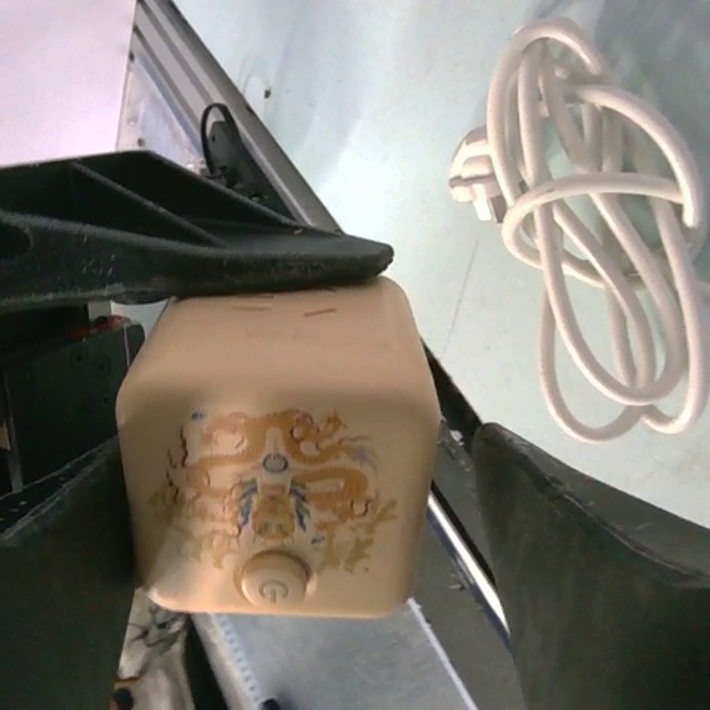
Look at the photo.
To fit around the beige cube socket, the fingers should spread 5.5 centimeters.
